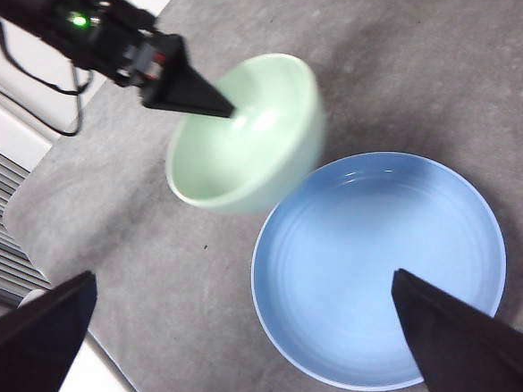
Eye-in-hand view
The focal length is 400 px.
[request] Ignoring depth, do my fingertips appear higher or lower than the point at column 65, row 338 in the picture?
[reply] In the picture, the fingertips appear higher than the point at column 65, row 338.
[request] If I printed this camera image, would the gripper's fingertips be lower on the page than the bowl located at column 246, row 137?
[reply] Yes.
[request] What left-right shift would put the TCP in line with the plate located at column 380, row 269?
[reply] Should be 11.1 cm right.
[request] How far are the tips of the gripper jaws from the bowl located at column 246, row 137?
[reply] It's 28.4 cm.
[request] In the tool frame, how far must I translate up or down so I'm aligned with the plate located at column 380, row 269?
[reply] Shift 11.1 cm down.
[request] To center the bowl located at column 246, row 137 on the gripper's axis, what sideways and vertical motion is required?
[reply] You'd move 0.2 cm right and 2.7 cm down.
